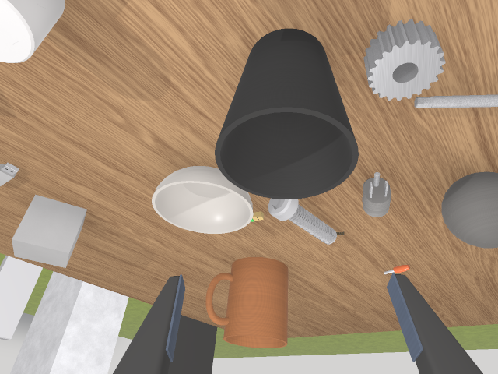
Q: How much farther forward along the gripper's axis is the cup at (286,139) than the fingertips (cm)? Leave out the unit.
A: 13.1
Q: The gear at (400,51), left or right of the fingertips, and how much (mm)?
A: right 73
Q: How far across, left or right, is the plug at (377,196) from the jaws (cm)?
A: right 10.5
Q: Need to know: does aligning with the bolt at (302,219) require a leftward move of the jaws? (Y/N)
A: N
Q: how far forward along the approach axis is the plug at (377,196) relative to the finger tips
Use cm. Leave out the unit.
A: 16.4
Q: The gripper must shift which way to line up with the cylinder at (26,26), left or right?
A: left
